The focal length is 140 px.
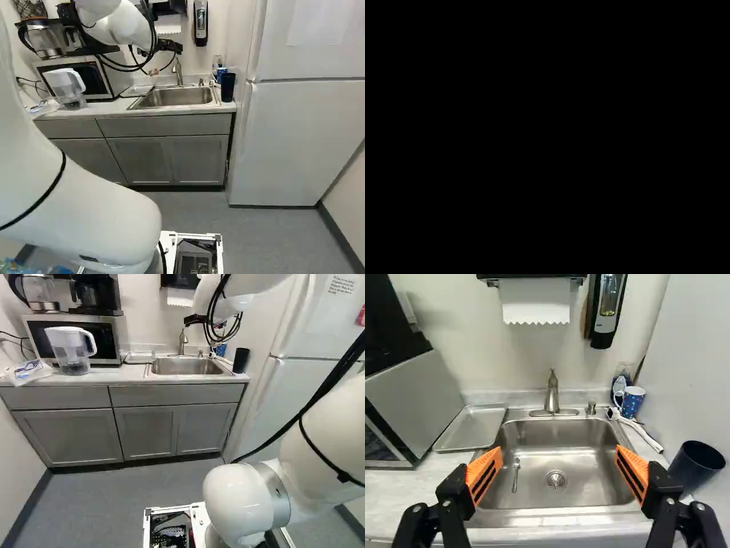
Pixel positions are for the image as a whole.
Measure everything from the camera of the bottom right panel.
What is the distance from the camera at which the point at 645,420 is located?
0.63m

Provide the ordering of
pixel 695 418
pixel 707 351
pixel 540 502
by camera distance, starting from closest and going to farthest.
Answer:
1. pixel 707 351
2. pixel 695 418
3. pixel 540 502

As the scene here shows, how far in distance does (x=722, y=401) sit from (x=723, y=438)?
0.286 ft

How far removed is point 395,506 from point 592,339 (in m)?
0.87

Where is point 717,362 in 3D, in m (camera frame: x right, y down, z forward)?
(0.427, -0.123, 0.328)

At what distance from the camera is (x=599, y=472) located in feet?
2.27

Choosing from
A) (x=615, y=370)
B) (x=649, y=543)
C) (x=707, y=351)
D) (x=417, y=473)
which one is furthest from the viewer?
(x=615, y=370)

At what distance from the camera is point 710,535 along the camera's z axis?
0.07 m

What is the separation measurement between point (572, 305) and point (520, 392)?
458 millimetres

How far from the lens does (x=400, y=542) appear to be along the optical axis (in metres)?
0.08

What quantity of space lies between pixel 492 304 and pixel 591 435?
2.423 feet

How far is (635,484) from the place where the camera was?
0.13 metres

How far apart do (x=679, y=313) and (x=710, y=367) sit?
0.23 meters

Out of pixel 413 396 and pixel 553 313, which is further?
pixel 413 396

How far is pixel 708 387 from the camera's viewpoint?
13.93 inches

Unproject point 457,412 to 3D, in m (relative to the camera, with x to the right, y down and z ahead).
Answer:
(-0.454, 0.009, 0.766)

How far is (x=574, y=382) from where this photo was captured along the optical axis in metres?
0.79

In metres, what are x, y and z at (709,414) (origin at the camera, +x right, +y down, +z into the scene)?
(0.429, 0.010, 0.349)

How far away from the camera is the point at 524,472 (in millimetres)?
734

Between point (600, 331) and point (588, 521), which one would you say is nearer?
point (588, 521)

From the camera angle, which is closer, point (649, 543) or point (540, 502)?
point (649, 543)

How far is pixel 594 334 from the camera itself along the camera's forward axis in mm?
569

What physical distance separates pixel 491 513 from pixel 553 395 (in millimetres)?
403
